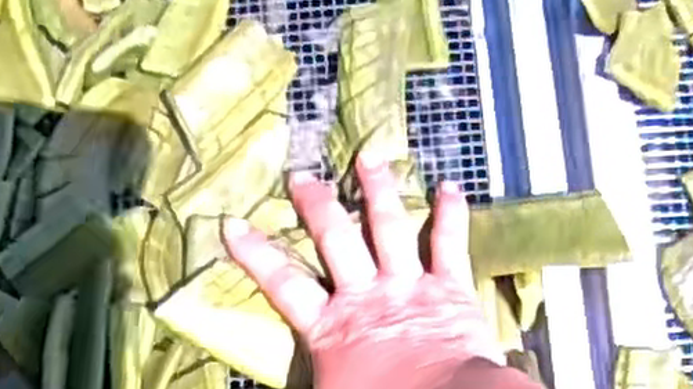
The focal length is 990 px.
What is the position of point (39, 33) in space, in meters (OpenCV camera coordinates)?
(-0.144, -0.075, 0.467)

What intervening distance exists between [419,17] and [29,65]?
0.609ft

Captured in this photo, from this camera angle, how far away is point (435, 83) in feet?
1.565

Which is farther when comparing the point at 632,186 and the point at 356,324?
the point at 632,186

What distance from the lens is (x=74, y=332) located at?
1.428 feet

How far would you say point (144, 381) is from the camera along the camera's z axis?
434mm

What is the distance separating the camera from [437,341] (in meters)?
0.398

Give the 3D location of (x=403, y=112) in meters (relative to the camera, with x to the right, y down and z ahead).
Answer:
(0.027, -0.039, 0.472)

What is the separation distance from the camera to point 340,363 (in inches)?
16.15

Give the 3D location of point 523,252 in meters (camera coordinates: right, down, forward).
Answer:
(0.077, 0.025, 0.431)

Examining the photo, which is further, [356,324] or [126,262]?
[126,262]

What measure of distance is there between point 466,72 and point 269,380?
174mm

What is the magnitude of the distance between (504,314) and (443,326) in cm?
5.3

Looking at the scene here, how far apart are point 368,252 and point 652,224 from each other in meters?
0.138

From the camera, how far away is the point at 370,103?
466 mm

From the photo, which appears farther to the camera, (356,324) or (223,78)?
(223,78)

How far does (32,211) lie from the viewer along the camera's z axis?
45.9cm

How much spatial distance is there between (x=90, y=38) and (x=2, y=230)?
98mm

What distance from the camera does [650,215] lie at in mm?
467

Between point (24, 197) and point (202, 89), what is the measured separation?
95 mm

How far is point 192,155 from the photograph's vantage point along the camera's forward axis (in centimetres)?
46.7
